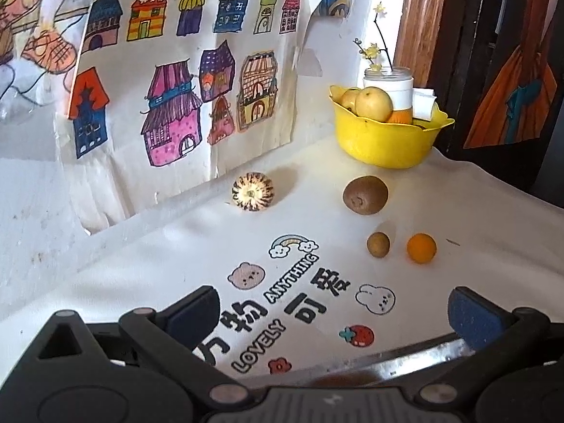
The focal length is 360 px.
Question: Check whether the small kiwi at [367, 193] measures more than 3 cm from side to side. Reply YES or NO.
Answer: YES

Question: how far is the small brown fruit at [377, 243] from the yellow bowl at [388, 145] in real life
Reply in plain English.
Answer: It comes to 20.1 cm.

